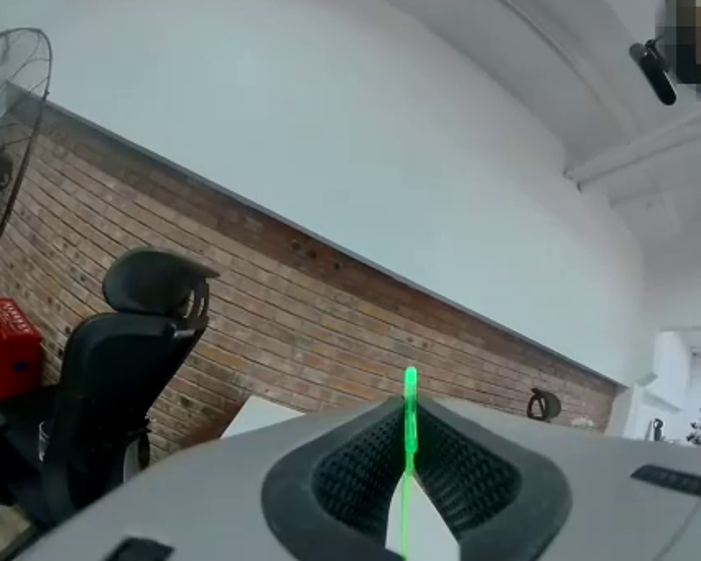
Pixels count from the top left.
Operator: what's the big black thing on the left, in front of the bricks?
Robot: It's a black office chair with a headrest.
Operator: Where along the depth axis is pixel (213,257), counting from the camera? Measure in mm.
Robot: Approximately 1011 mm.
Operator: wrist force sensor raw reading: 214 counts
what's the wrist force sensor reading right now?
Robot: 214 counts
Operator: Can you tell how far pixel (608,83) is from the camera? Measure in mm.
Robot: Approximately 857 mm.
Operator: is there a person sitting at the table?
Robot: No, nobody is sitting there.
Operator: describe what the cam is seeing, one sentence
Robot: A tilted wide-angle view of a room from behind a dark two-fingered gripper over a pale tabletop, with a part-brick, part-white wall behind and furniture off to the left.
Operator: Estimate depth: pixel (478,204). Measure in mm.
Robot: Approximately 1157 mm.
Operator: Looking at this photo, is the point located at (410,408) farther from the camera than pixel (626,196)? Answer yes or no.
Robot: No.
